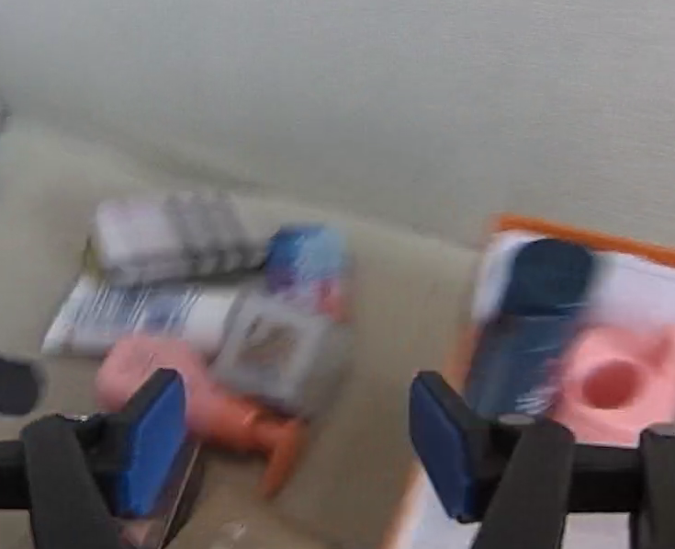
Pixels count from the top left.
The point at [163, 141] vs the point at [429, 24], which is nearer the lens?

point at [429, 24]

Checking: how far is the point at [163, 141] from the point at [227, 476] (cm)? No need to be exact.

32

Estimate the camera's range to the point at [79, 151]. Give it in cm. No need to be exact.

60

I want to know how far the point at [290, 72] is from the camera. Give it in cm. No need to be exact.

48

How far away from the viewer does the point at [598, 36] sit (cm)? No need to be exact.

40

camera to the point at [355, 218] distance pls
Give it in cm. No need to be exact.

52

